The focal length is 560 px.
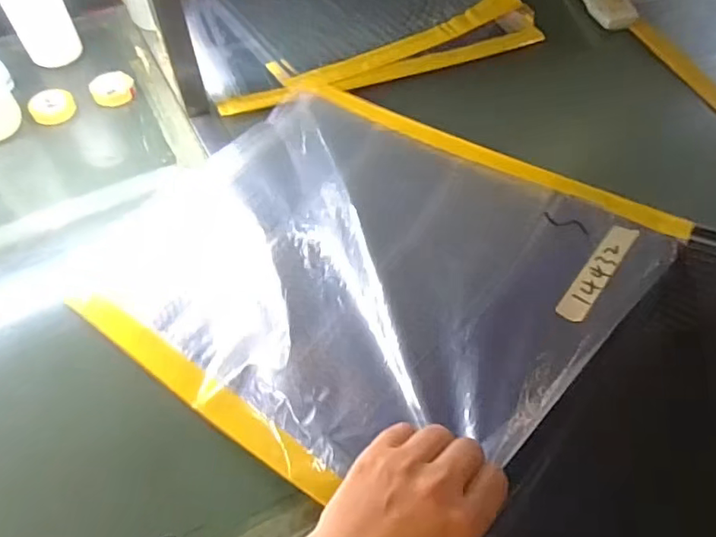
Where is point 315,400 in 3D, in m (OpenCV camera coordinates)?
(-0.032, 0.098, 0.414)

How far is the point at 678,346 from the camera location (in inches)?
17.07

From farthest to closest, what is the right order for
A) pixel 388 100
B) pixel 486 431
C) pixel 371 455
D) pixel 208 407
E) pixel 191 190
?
1. pixel 388 100
2. pixel 191 190
3. pixel 208 407
4. pixel 486 431
5. pixel 371 455

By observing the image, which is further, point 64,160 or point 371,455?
point 64,160

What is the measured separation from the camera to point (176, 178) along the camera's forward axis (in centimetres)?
63.3

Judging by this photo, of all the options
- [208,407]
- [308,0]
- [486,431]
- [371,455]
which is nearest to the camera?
[371,455]

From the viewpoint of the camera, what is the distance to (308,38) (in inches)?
30.39

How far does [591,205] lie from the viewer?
20.18 inches

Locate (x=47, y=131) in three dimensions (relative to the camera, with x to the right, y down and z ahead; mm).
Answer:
(-402, -177, 719)

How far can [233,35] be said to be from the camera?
78.3cm

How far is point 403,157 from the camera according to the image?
0.586 m

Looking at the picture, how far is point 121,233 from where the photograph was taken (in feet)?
1.921

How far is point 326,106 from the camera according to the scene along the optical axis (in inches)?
25.72

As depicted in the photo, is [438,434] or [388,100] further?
[388,100]

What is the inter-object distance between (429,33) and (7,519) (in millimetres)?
716

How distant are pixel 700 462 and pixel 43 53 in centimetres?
84.8

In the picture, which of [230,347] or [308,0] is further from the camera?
[308,0]

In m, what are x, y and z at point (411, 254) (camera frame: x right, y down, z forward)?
(0.048, -0.013, 0.496)

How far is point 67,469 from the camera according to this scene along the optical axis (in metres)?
0.441

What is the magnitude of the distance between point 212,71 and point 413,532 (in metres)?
0.639

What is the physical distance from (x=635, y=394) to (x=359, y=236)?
0.265 m

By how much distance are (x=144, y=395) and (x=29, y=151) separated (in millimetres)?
423

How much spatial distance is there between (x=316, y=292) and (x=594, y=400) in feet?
0.815
